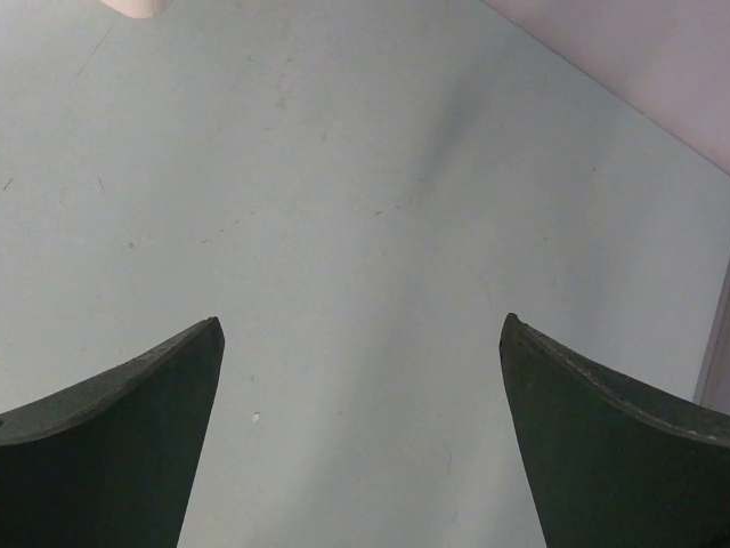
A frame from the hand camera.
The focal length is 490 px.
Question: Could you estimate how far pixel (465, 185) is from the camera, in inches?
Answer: I'd estimate 19.3 inches.

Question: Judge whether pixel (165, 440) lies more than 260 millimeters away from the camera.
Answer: no

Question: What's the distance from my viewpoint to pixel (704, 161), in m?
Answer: The depth is 0.589 meters.

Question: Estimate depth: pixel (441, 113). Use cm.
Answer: 50.8 centimeters, roughly.

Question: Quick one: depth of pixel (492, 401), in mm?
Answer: Estimated at 435 millimeters.

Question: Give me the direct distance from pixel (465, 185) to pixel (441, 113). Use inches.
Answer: It comes to 3.2 inches.

